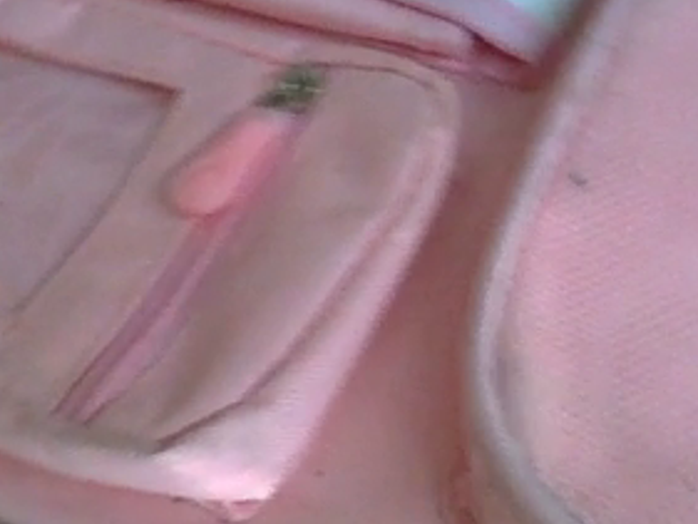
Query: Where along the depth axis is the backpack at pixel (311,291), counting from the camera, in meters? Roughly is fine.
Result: Approx. 0.17 m
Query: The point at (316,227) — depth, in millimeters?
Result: Approx. 183 mm
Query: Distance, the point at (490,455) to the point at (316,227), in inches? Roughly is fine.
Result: Approx. 2 in
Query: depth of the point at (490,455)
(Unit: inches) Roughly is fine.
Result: Approx. 6 in
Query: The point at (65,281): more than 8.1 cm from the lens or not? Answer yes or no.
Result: Yes
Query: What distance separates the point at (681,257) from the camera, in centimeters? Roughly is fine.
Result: Approx. 17 cm
